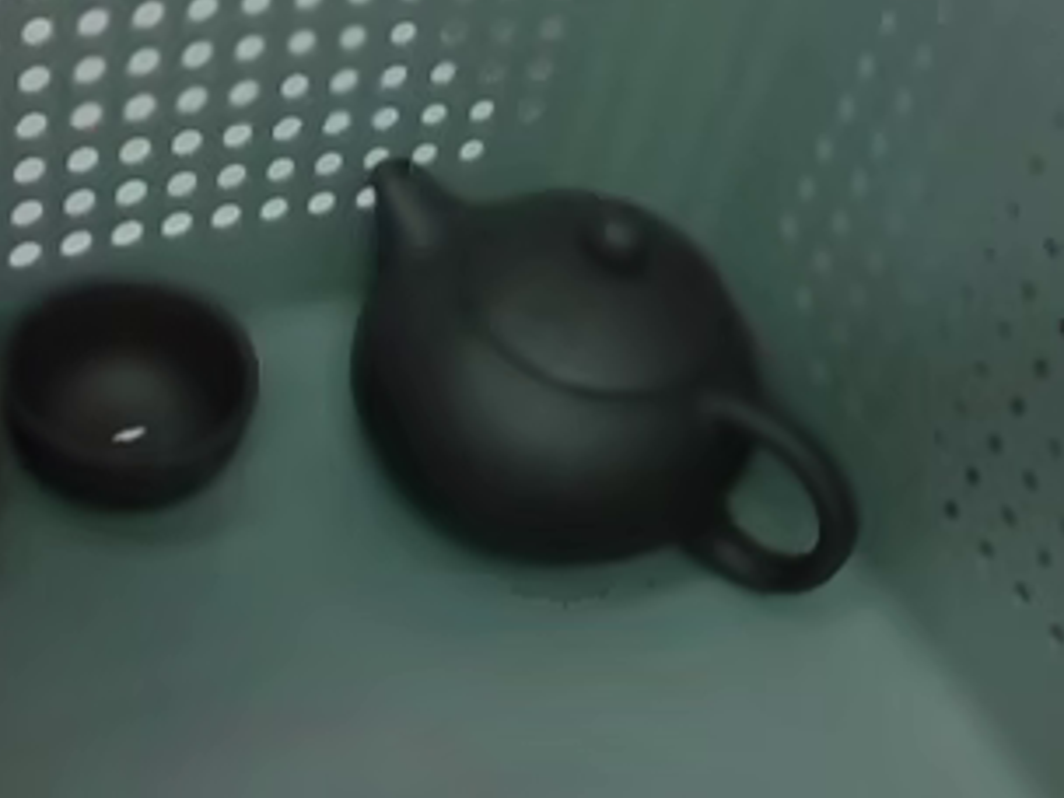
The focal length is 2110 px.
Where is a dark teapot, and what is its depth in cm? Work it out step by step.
Pixel: (554, 355)
Opposite edges: (586, 558), (634, 208)
Apparent span = √((634 − 586)² + (558 − 208)²) = 353 px
True span ≈ 6.7 cm
Depth = focal length × true span / apparent span = 2110 × 6.7 / 353 = 40.0 cm
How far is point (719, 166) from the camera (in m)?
0.435
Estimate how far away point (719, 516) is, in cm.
41.5
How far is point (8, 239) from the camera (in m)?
0.383
